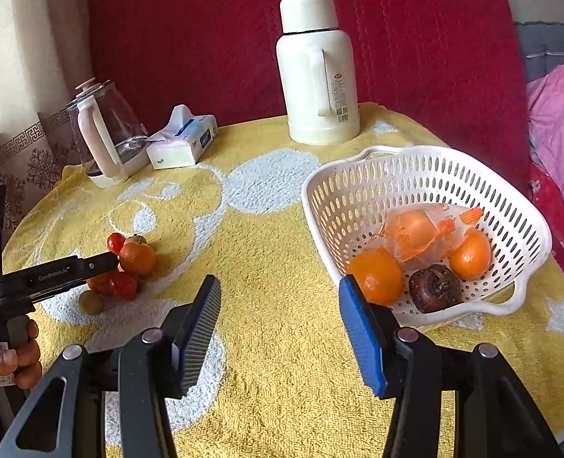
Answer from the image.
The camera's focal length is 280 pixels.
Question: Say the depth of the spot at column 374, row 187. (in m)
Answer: It's 0.247 m away.

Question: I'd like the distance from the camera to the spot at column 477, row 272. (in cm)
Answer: Approximately 18.0 cm.

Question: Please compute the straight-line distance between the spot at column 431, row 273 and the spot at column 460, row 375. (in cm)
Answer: 13.1 cm or so.

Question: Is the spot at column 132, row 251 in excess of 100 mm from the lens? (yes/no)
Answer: Yes

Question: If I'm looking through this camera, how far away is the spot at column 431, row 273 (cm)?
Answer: Estimated at 18.3 cm.

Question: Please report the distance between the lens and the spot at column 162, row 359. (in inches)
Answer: 2.9 in from the camera.

